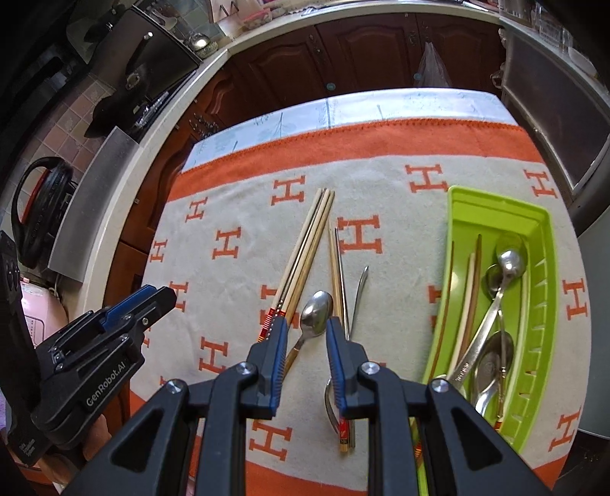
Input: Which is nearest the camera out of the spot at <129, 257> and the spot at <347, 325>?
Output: spot at <347, 325>
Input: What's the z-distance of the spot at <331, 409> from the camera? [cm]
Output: 18.6
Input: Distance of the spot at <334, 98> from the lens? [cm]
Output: 34.7
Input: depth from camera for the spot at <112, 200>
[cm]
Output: 35.3
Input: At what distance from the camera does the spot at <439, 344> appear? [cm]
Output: 17.1
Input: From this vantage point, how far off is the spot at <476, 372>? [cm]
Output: 14.3
